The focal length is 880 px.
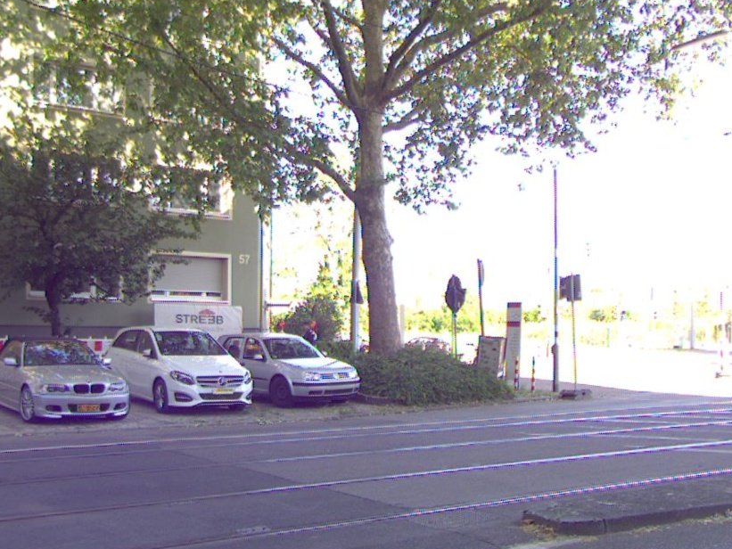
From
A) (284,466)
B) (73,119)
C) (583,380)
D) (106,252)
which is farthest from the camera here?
(73,119)

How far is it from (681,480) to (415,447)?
3362 mm

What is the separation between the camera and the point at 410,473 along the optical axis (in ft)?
27.8

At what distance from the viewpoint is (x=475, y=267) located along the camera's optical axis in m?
20.9

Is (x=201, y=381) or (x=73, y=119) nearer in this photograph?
(x=201, y=381)

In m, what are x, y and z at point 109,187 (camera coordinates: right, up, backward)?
(-7.08, 2.30, -23.78)

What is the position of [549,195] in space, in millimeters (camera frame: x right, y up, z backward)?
(4751, 1960, -23575)

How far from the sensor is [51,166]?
23499 mm

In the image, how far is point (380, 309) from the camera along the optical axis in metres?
21.0

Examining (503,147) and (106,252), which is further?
(503,147)

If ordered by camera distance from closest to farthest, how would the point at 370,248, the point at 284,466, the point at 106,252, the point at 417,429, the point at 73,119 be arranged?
the point at 284,466
the point at 417,429
the point at 370,248
the point at 106,252
the point at 73,119

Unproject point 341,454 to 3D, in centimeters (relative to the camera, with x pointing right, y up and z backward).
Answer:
(-29, -191, -962)

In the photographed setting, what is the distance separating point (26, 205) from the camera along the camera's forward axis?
26.4 meters

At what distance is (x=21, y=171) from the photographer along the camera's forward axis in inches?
861

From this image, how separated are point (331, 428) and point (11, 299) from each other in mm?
17284

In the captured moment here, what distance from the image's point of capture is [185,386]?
1566cm

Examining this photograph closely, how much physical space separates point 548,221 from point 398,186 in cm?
453

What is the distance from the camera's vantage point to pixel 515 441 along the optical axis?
11.0m

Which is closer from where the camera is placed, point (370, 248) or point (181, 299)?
point (370, 248)

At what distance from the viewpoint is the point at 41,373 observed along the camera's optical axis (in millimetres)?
13890

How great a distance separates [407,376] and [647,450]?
8687 millimetres

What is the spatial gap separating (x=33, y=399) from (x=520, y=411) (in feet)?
26.9

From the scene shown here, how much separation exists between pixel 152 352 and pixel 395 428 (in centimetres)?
615
